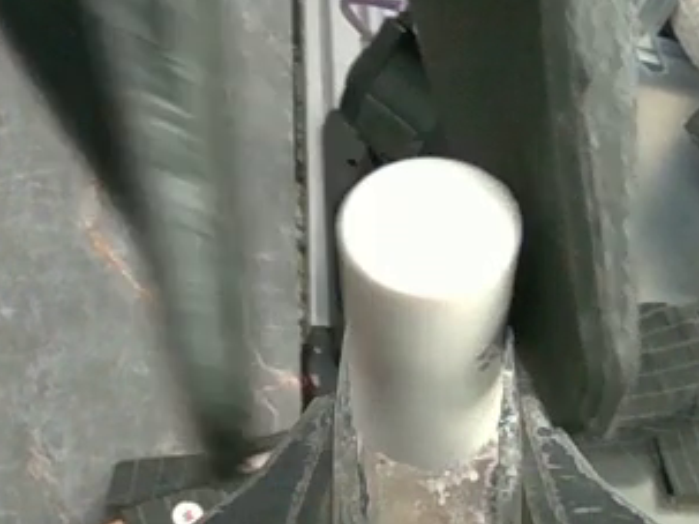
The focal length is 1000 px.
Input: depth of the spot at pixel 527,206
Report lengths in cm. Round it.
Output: 9 centimetres
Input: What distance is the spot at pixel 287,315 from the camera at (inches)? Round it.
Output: 22 inches
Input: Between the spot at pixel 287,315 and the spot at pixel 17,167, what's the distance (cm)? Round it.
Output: 17 centimetres
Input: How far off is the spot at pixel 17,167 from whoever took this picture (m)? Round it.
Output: 0.56 metres
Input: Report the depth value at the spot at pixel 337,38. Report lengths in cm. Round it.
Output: 72 centimetres
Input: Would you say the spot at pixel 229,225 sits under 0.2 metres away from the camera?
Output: yes
